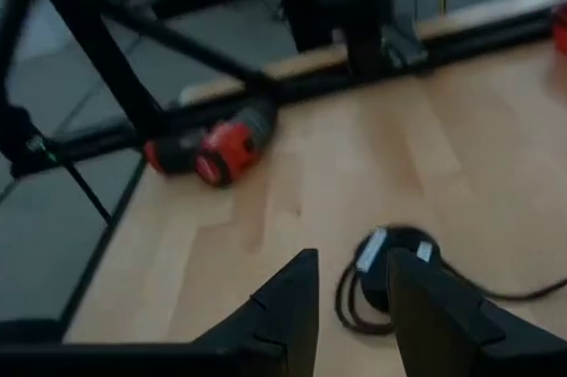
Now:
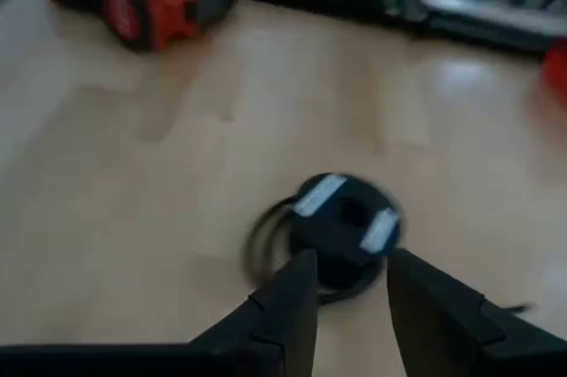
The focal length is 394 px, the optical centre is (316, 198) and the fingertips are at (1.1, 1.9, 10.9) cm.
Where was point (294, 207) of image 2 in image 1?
[356, 268]
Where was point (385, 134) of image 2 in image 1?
[419, 174]
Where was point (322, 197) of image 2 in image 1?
[373, 252]
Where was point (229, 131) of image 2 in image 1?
[302, 222]
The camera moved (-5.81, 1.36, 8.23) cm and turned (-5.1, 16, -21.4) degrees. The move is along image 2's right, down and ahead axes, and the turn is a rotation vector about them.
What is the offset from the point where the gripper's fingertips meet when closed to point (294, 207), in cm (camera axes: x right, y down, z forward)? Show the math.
Match in image 1: (356, 268)
Lens distortion: small
With the camera's turn undone = (356, 268) rotated by (5.1, -16, 21.4) degrees = (226, 223)
Parallax in x = 226 - 294 = -68 px
Pixels from centre = 226 - 316 = -90 px
Depth = (focal length × move right - pixels from centre × move ahead) / parallax = (394 × (-5.81) - (-90) × 8.23) / (-68) = (-2289.14 - (-740.7)) / (-68) = -1548.44 / (-68) = 22.8 cm
Right of the camera = (x - centre x) × depth / focal length = (294 - 316) × 22.8 / 394 = -1.3 cm
Down from the camera = (y - centre y) × depth / focal length = (207 - 198) × 22.8 / 394 = 0.5 cm
Offset = (right, down, depth) - fingertips = (-1.3, 0.5, 22.8) - (1.1, 1.9, 10.9) = (-2.4, -1.4, 11.9) cm
Is that point where the fingertips would close? no
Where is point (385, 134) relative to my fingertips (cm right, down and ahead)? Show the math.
Match in image 1: (419, 174)
Lens distortion: small
With the camera's turn undone = (419, 174) rotated by (5.1, -16, 21.4) degrees = (317, 159)
Parallax in x = 317 - 385 = -68 px
Pixels from centre = 317 - 316 = 1 px
Depth = (focal length × move right - pixels from centre × move ahead) / parallax = (394 × (-5.81) - 1 × 8.23) / (-68) = (-2289.14 - 8.23) / (-68) = -2297.37 / (-68) = 33.8 cm
Right of the camera = (x - centre x) × depth / focal length = (385 - 316) × 33.8 / 394 = 5.9 cm
Down from the camera = (y - centre y) × depth / focal length = (134 - 198) × 33.8 / 394 = -5.5 cm
Offset = (right, down, depth) - fingertips = (5.9, -5.5, 33.8) - (1.1, 1.9, 10.9) = (4.8, -7.4, 22.9) cm
Is that point where the fingertips would close? no
